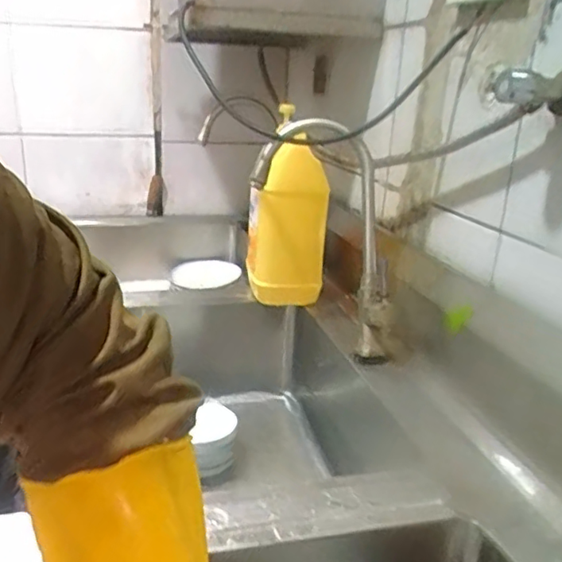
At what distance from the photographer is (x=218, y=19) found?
0.946 metres

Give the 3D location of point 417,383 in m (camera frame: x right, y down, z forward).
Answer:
(0.176, 0.133, 0.773)

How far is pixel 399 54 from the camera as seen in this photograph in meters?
0.973

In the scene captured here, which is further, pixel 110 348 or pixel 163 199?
pixel 163 199

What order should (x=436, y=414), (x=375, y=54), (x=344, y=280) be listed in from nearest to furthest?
(x=436, y=414) → (x=375, y=54) → (x=344, y=280)

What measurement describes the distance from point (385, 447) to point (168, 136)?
1074 mm

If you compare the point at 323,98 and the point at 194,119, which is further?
the point at 194,119

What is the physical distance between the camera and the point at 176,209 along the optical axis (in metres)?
1.628

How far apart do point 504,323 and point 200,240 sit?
1.051 m

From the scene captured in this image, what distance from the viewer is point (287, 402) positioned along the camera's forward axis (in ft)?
3.355

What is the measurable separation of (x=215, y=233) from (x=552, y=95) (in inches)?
42.60

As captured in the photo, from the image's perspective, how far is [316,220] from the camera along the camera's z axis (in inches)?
39.95

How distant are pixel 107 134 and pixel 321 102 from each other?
1.919 feet

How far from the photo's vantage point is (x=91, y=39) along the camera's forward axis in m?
1.452

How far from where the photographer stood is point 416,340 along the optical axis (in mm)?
857

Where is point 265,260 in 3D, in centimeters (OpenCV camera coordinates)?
(-2.8, -3.5, 101.7)

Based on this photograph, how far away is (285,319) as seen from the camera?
42.33 inches

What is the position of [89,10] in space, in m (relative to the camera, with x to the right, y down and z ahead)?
(-0.465, -0.655, 1.439)

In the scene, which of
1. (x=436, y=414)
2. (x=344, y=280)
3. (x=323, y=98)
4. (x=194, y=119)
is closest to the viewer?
(x=436, y=414)

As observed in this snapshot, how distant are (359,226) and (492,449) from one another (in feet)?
1.739

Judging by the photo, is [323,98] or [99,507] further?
[323,98]

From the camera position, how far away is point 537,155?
70.0cm

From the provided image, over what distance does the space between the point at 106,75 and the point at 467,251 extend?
105.7cm
